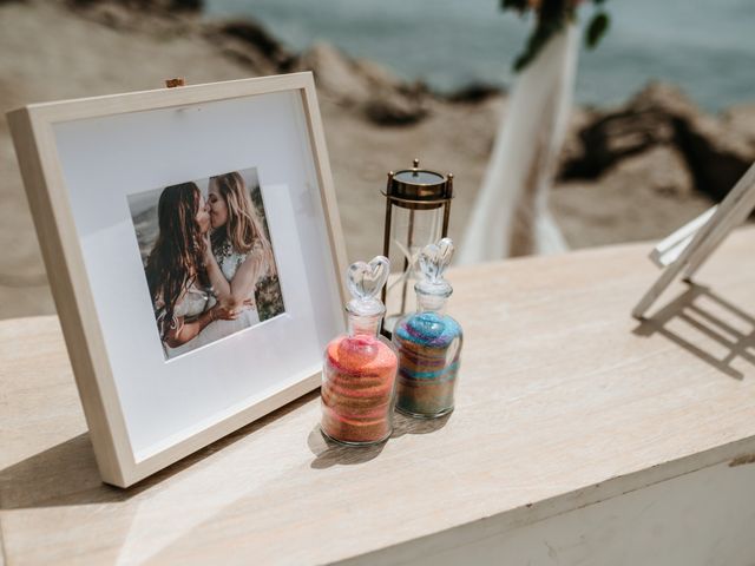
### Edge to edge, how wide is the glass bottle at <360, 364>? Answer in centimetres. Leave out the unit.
4.7

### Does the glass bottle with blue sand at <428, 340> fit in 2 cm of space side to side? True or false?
False

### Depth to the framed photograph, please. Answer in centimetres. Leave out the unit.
67.6

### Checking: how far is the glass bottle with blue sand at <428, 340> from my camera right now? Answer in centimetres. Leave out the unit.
71.2

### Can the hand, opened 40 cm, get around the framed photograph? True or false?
True

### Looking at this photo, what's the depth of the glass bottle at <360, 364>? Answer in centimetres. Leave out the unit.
68.1

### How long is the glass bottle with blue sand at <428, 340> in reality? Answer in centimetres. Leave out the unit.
12.4

